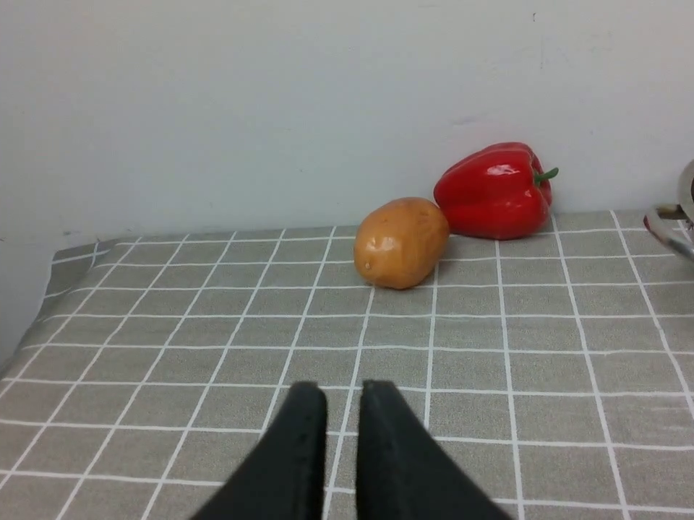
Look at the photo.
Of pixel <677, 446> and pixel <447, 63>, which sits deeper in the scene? pixel <447, 63>
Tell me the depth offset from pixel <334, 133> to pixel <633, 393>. -18.3 cm
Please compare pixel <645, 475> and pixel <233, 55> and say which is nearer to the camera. pixel <645, 475>
